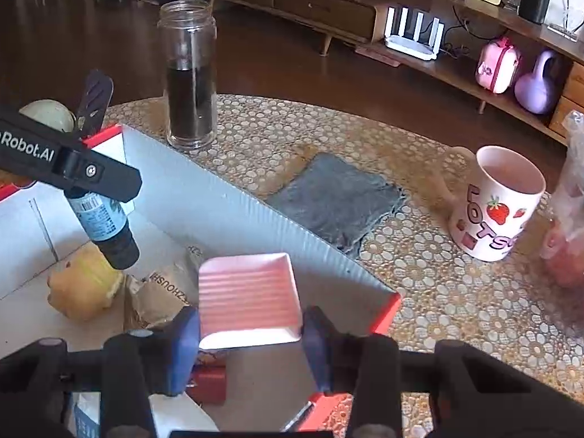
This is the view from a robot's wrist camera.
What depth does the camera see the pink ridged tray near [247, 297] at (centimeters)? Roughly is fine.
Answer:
16
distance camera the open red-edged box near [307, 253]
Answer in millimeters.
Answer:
272
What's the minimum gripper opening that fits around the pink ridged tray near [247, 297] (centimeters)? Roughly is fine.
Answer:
4
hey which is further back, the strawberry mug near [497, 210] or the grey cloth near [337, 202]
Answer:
grey cloth
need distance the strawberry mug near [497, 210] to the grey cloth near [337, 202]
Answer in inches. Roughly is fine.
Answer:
7
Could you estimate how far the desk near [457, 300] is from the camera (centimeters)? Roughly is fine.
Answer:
36
